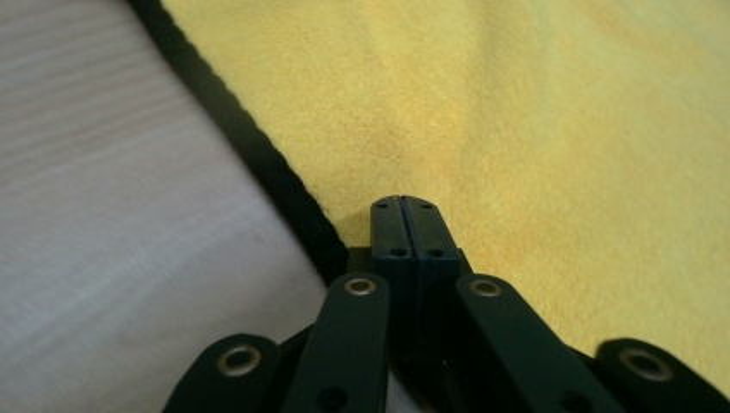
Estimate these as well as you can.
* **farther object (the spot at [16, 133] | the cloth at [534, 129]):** the cloth at [534, 129]
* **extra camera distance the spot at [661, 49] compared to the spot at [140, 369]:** 10.8 cm
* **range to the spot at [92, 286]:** 9.5 cm
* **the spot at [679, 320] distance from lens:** 12.4 cm
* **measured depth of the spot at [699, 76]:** 19.2 cm
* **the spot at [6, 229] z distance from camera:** 9.7 cm
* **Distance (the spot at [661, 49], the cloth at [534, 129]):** 11.5 cm
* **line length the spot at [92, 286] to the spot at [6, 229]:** 2.7 cm
